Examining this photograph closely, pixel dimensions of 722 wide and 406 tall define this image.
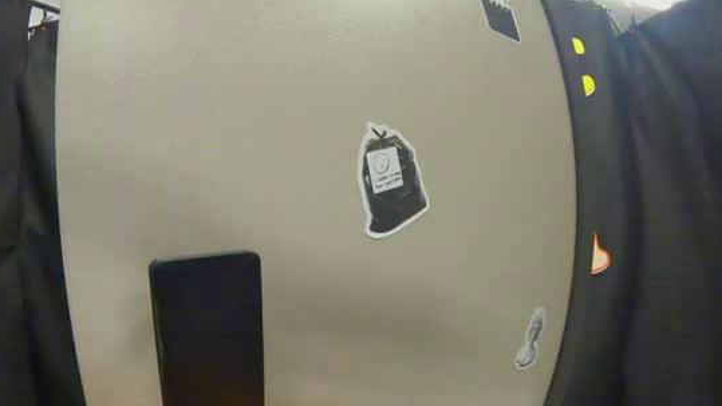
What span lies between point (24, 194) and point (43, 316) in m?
0.37

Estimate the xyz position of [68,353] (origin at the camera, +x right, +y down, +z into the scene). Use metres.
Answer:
(-0.683, 0.410, 0.820)

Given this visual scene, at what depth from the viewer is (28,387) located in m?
0.75

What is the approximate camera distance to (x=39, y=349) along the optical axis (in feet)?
2.64

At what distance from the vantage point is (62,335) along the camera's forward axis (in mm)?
824

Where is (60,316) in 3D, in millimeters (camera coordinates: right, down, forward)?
(-702, 306, 832)

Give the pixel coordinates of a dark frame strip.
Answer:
[576,194]

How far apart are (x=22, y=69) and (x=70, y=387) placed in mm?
1063

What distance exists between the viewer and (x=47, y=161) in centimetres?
90.9

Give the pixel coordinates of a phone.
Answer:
(208, 382)

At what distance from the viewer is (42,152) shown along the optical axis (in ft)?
2.99

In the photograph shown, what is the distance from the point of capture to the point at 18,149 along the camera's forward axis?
2.952 ft

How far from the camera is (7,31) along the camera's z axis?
2.996 feet

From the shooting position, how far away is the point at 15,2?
945 millimetres
